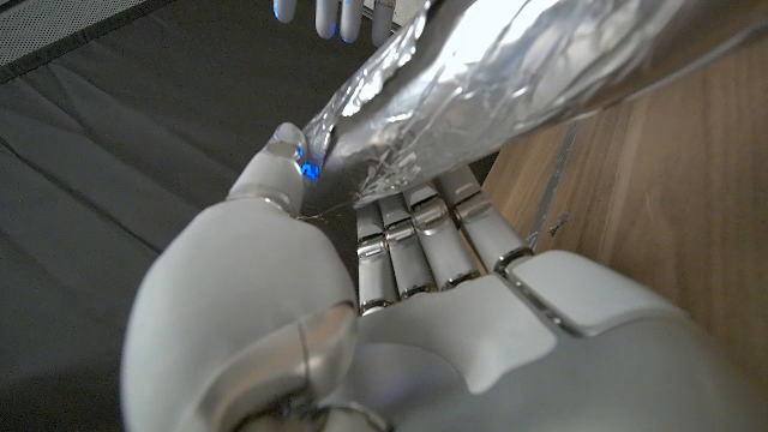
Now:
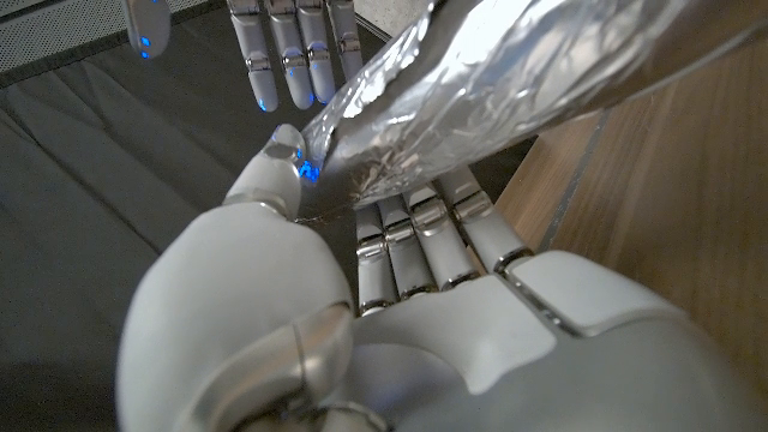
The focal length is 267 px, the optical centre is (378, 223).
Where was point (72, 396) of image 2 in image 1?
[92, 401]
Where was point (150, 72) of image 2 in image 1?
[124, 69]
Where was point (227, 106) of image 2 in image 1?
[209, 97]
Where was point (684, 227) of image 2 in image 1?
[689, 150]
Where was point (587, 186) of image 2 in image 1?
[584, 133]
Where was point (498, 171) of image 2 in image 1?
hidden
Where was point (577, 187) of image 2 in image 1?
[575, 137]
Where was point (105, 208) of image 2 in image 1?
[97, 214]
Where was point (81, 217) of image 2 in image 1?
[74, 226]
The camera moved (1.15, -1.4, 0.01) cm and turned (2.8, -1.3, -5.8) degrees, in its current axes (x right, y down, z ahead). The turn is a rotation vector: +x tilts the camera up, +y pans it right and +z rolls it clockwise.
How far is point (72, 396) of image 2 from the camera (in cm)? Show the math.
In image 1: (92, 401)
Lens distortion: small, but non-square pixels can throw off triangulation
Estimated depth ~ 35.2 cm
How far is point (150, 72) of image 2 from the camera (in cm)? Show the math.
In image 1: (124, 69)
Lens distortion: small, but non-square pixels can throw off triangulation
Estimated depth ~ 55.9 cm
